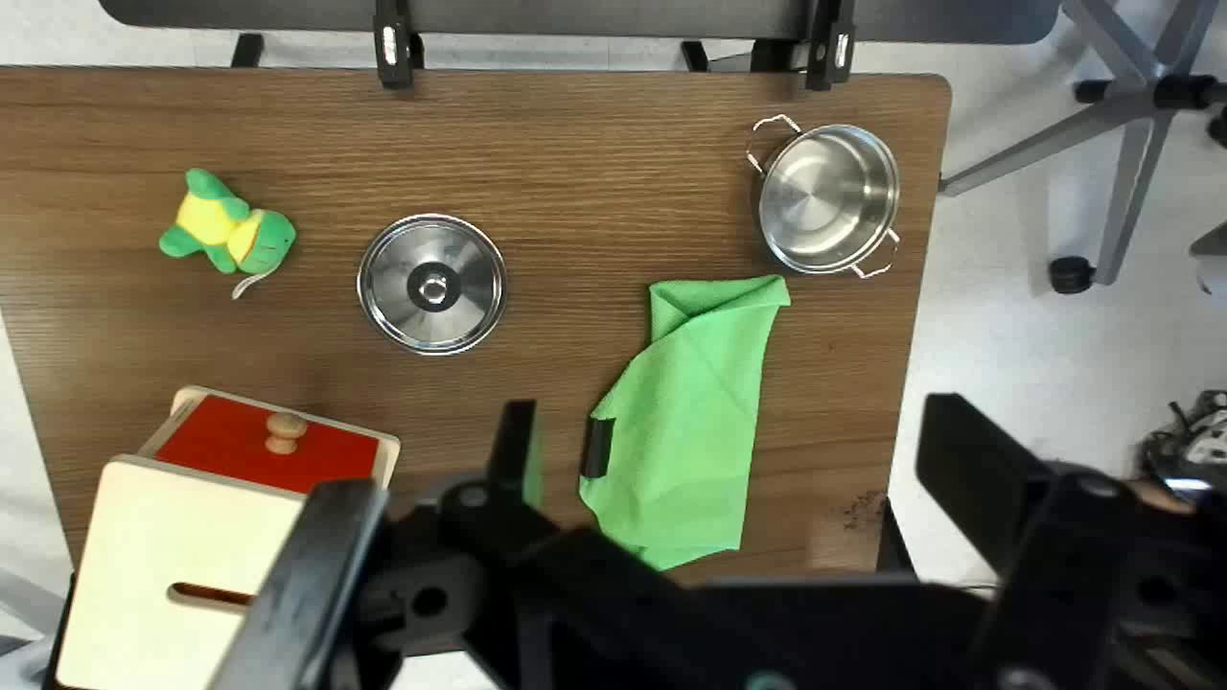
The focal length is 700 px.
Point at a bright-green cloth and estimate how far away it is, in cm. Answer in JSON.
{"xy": [666, 499], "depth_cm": 53.9}
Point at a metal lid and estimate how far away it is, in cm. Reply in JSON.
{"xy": [432, 271], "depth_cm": 45.8}
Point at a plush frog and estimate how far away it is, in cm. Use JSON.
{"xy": [241, 236], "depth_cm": 40.2}
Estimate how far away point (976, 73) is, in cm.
115.4
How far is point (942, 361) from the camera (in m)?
1.356
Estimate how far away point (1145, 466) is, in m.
1.526
